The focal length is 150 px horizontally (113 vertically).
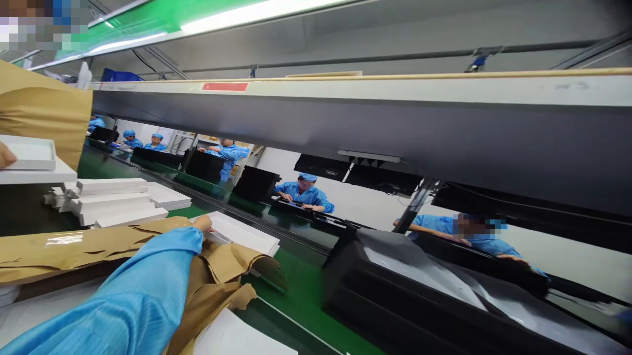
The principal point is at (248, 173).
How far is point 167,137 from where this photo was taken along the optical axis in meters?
4.083

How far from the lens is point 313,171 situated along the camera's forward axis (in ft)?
3.879

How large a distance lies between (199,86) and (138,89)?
353 millimetres

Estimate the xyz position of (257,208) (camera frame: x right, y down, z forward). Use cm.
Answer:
(9.3, 48.9, 162.2)

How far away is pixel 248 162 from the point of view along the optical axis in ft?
8.471

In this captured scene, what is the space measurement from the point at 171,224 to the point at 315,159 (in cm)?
111.3

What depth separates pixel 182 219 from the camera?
500 mm

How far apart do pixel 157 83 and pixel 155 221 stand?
0.679 meters

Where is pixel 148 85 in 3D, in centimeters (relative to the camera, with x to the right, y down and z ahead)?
(-40.7, -47.7, 62.2)

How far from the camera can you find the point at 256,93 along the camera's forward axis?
1.393ft

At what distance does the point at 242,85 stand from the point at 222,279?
643 millimetres

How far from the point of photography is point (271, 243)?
0.544 m

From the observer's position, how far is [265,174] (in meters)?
1.459

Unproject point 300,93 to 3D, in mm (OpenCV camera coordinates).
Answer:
(136, -281, 403)

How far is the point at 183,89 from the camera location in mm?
540

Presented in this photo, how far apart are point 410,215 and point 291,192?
2.778 feet

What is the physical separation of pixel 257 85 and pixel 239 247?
585 mm

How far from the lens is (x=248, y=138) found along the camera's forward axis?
150.5 cm

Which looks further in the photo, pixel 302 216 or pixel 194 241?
pixel 302 216
